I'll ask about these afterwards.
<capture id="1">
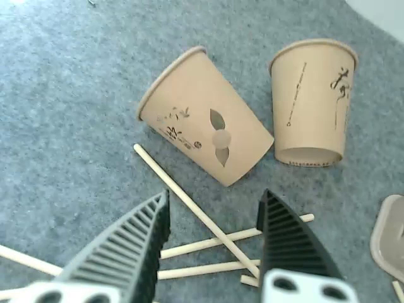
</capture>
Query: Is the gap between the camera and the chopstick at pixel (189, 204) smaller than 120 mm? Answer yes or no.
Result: no
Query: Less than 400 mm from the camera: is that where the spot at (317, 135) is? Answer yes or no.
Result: yes
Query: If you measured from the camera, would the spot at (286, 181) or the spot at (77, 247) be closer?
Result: spot at (77, 247)
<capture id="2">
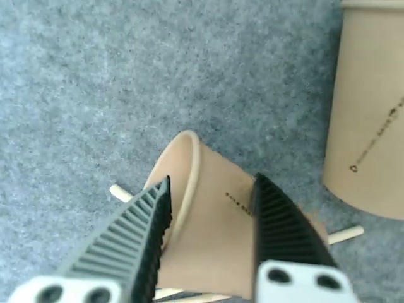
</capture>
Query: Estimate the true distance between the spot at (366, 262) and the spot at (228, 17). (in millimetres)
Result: 177
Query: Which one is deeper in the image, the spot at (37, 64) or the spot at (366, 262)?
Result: spot at (366, 262)
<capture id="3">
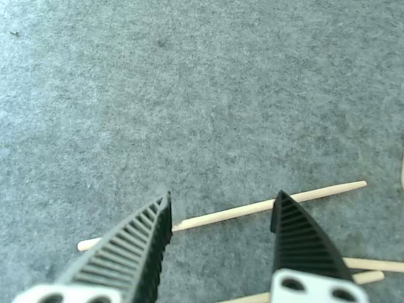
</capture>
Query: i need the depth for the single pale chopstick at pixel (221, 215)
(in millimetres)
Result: 186
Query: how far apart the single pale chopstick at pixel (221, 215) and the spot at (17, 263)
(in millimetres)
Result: 130
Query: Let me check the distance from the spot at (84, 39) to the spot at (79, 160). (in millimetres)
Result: 115
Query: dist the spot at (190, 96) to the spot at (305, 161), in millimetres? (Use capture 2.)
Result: 79
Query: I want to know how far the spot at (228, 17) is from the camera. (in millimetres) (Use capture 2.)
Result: 149
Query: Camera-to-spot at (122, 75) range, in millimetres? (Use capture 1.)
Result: 237
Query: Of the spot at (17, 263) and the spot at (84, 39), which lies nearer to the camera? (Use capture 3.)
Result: spot at (17, 263)
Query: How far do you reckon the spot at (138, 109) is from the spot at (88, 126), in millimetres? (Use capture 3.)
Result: 39
